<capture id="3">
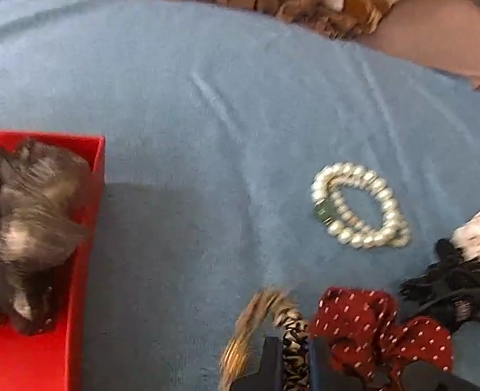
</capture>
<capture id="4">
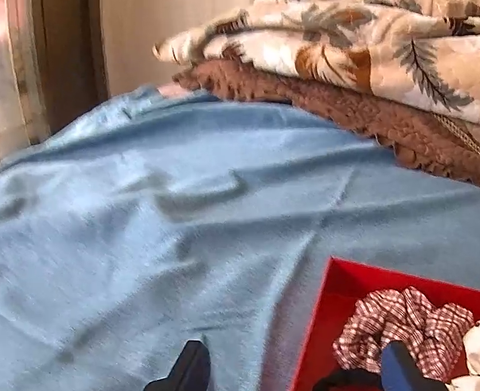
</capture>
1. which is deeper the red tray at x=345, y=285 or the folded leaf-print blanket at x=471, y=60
It would be the folded leaf-print blanket.
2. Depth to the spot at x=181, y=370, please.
I'd estimate 9.0 centimeters.
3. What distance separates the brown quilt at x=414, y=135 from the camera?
Its depth is about 45.9 centimeters.
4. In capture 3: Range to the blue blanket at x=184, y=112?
The blue blanket at x=184, y=112 sits about 24.9 centimeters away.
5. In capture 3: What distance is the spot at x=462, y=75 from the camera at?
Its depth is about 50.0 centimeters.
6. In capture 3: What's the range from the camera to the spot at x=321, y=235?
The depth is 22.0 centimeters.
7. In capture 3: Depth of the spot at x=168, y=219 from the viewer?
Roughly 19.6 centimeters.
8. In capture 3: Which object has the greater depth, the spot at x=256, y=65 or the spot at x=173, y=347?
The spot at x=256, y=65 lies farther out.
